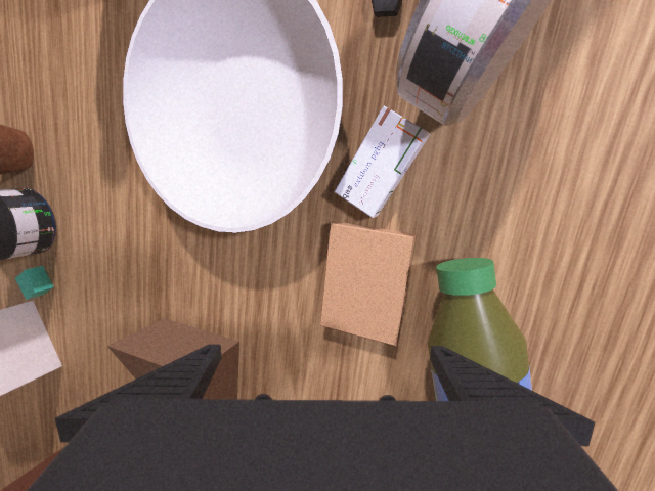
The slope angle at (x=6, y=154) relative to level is 80°.
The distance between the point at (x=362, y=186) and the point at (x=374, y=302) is 8 cm.
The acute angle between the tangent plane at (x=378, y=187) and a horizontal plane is 0°.
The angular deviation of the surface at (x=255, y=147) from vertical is 90°.
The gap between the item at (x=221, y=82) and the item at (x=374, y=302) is 3 cm.
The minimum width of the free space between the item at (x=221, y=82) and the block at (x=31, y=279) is 22 cm.
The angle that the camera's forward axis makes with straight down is 24°.
